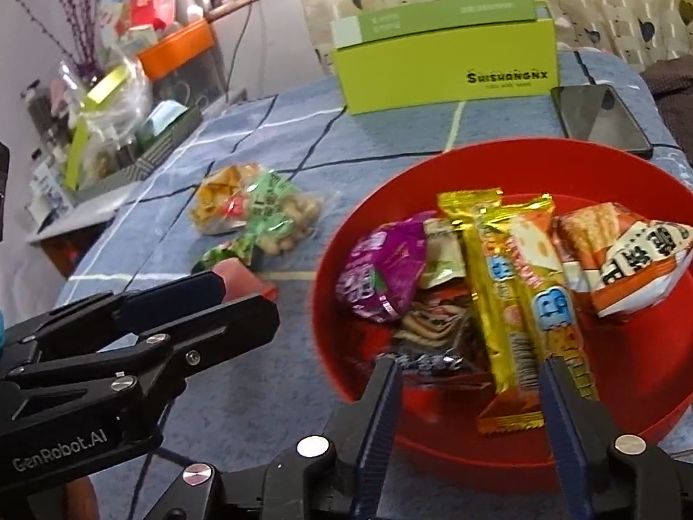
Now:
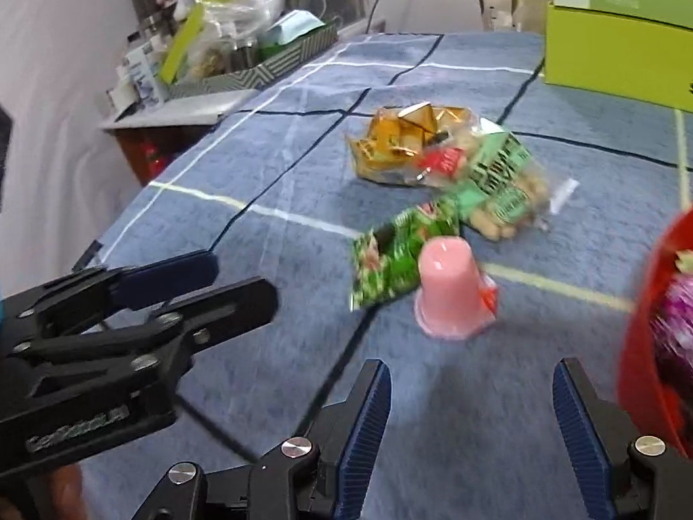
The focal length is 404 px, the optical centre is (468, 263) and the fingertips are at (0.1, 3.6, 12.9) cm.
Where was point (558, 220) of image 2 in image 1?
[325, 227]
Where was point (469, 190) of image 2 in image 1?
[259, 222]
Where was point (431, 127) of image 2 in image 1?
[235, 183]
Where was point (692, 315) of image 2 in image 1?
[354, 264]
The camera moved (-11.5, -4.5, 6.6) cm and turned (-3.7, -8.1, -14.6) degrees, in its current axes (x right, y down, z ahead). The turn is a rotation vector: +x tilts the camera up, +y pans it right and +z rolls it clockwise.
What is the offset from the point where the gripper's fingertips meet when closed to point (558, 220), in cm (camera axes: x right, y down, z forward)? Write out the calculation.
Same point in image 1: (325, 227)
Lens distortion: small
With the camera's turn undone = (325, 227) rotated by (3.7, 8.1, 14.6) degrees = (401, 176)
Parallax in x = 401 - 558 = -157 px
Pixels from centre = 401 - 468 = -67 px
Depth = (focal length * move right - pixels from centre * move ahead) / parallax = (404 * (-11.5) - (-67) * 6.6) / (-157) = (-4646 - (-442.2)) / (-157) = -4203.8 / (-157) = 26.8 cm
Right of the camera = (x - centre x) * depth / focal length = (558 - 468) * 26.8 / 404 = 6.0 cm
Down from the camera = (y - centre y) * depth / focal length = (220 - 263) * 26.8 / 404 = -2.9 cm
From the fingertips = (right, down, depth) - fingertips = (6.0, -2.9, 26.8) - (0.1, 3.6, 12.9) = (5.9, -6.5, 13.9) cm
Between the fingers? no
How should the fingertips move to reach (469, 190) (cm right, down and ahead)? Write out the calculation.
Same point in image 1: (259, 222)
Lens distortion: too large to triangulate
Depth by eye: about 24.9 cm
Right of the camera = (x - centre x) * depth / focal length = (469 - 468) * 24.9 / 404 = 0.1 cm
Down from the camera = (y - centre y) * depth / focal length = (190 - 263) * 24.9 / 404 = -4.5 cm
From the fingertips = (right, down, depth) - fingertips = (0.1, -4.5, 24.9) - (0.1, 3.6, 12.9) = (0.0, -8.1, 12.0) cm
Between the fingers? no
